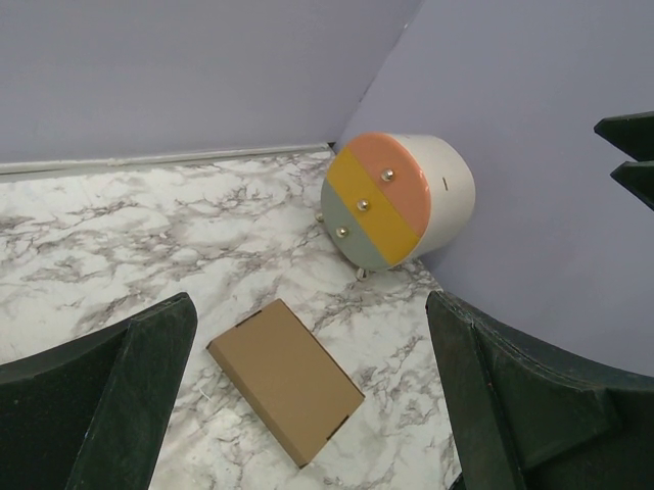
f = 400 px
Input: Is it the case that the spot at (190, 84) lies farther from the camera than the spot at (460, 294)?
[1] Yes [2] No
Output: 2
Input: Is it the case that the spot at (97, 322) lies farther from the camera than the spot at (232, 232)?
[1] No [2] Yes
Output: 1
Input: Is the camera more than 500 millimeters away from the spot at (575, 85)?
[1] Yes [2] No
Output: 1
